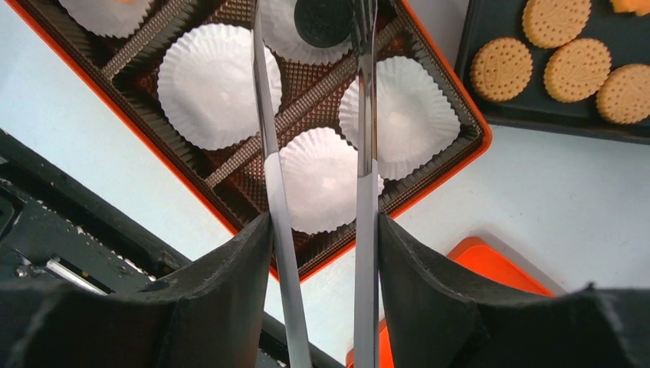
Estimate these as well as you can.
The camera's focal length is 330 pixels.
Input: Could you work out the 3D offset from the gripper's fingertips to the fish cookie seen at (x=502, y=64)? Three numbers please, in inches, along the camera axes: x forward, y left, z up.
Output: (4.4, -5.5, 4.4)
